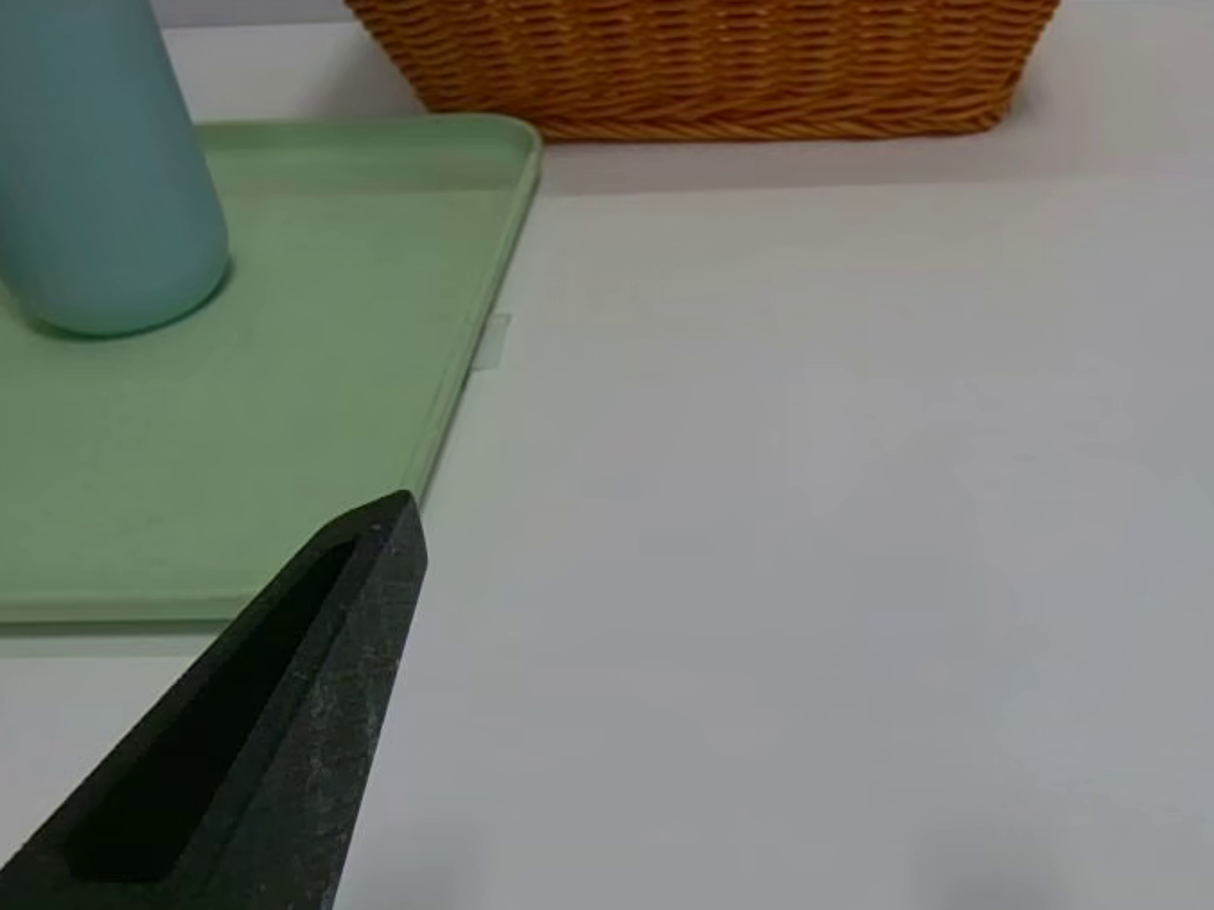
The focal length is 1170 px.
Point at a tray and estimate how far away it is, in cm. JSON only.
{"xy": [146, 465], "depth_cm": 31.1}
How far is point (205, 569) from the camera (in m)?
0.28
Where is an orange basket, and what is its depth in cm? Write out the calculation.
Pixel: (701, 22)
Endpoints: (369, 34), (1042, 34)
Size in pixels = 1042 − 369 = 673 px
Actual size ≈ 24.3 cm
Distance from the camera = focal length × actual size ÷ size in pixels = 1170 × 24.3 ÷ 673 = 42.2 cm
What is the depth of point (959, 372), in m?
0.33
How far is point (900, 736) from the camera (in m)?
0.24
